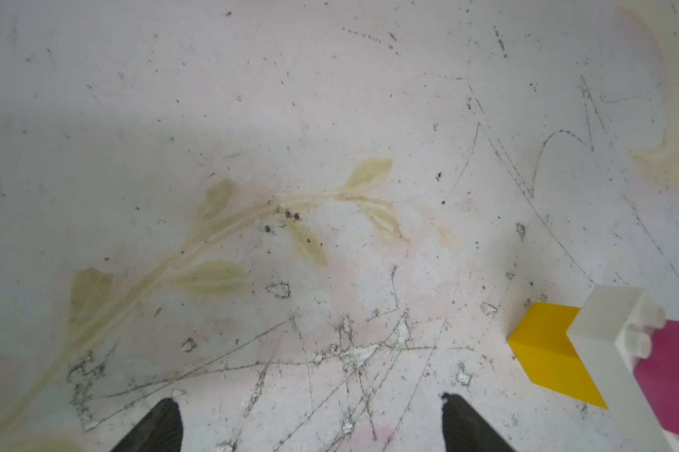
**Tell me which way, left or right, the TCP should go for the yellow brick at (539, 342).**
Right

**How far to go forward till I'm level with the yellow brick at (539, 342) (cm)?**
6.9 cm

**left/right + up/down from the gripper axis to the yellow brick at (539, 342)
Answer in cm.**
Right: 12.0 cm, then down: 4.1 cm

